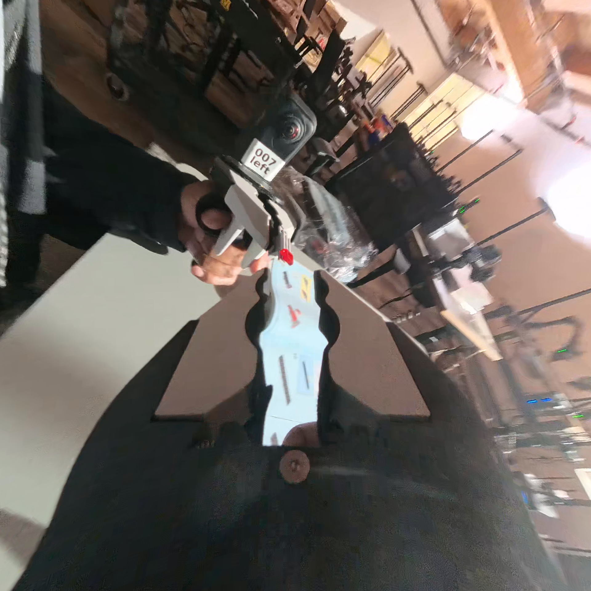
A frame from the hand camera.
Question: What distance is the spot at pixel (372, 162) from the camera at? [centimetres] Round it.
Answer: 125 cm.

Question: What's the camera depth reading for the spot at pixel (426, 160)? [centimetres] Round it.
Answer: 119 cm.

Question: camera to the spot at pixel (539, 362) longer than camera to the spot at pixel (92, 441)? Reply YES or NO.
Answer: YES.

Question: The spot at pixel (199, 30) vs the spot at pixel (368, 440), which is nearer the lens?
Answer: The spot at pixel (368, 440).

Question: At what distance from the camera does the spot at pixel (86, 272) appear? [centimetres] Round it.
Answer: 23 cm.

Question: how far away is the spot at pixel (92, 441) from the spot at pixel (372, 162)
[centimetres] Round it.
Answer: 146 cm.

